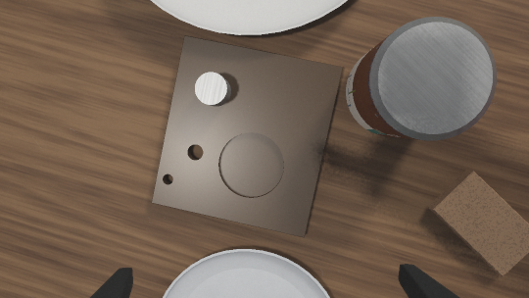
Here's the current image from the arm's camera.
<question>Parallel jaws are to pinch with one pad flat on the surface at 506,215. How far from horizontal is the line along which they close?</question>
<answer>90°.</answer>
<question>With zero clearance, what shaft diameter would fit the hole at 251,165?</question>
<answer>0.054m.</answer>
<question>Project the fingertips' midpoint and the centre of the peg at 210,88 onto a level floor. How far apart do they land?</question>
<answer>0.078m.</answer>
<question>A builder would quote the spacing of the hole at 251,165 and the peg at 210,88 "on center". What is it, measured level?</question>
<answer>0.067m.</answer>
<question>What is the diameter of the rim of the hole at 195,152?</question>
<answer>0.013m.</answer>
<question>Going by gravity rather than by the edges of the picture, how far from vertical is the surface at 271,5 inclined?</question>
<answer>61°.</answer>
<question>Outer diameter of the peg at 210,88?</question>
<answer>0.025m.</answer>
